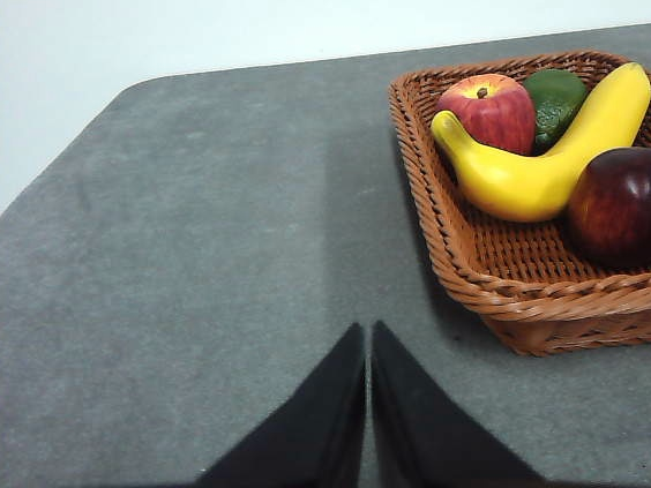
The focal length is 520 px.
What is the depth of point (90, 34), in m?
0.663
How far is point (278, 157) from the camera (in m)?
0.468
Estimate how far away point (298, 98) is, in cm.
59.2
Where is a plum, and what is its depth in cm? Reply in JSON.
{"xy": [633, 204], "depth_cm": 26.0}
